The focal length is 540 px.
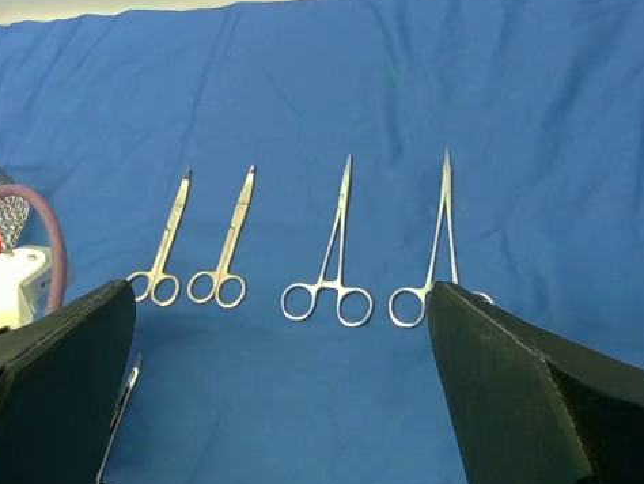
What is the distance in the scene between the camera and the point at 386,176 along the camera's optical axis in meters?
0.461

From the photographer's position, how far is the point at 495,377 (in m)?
0.104

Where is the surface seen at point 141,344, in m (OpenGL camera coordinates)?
(-0.148, -0.084, -0.433)

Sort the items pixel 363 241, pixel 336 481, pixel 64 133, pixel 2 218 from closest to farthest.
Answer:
pixel 336 481, pixel 363 241, pixel 2 218, pixel 64 133

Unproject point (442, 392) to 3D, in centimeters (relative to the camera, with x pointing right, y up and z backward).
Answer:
(8.2, -10.2, -37.8)

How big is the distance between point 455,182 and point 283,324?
0.181 m

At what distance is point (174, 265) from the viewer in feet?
1.513

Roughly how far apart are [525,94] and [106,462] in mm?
453

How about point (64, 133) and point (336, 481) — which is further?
point (64, 133)

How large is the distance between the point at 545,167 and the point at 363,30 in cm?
23.1

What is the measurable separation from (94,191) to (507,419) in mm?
497

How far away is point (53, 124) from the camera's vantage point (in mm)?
566

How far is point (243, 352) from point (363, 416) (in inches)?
4.03

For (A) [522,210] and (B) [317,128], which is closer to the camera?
(A) [522,210]

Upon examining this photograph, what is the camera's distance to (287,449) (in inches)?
14.91

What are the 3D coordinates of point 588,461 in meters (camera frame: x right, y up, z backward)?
(0.035, -0.029, -0.074)

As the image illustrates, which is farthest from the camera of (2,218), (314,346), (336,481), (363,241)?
(2,218)

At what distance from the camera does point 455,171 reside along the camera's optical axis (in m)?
0.450

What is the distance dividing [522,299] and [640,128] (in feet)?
0.575

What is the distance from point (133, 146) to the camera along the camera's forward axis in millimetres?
531

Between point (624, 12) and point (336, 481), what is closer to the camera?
point (336, 481)

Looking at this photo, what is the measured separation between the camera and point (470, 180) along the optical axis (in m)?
0.444

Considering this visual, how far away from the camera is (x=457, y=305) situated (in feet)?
0.416
